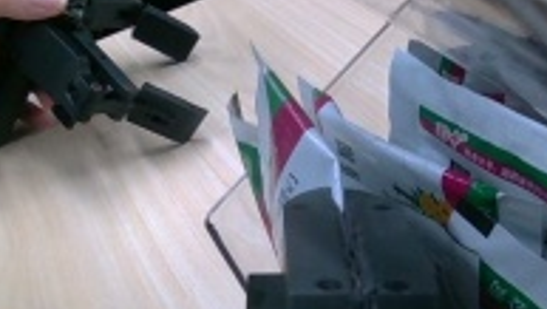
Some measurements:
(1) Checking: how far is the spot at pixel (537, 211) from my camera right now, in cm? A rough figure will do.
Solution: About 12 cm.
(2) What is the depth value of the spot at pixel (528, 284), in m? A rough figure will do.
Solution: About 0.12 m.
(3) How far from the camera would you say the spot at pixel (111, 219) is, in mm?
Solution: About 314 mm.
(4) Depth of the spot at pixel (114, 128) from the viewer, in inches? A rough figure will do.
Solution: About 15 in.
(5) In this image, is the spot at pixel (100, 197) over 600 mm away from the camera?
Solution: No.
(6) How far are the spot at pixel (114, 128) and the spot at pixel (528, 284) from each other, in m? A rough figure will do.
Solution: About 0.30 m.
